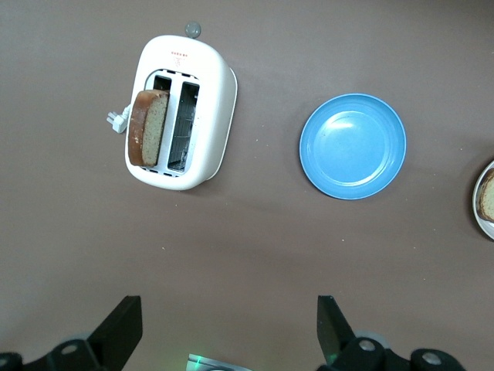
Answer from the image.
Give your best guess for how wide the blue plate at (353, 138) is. around 19.7 cm
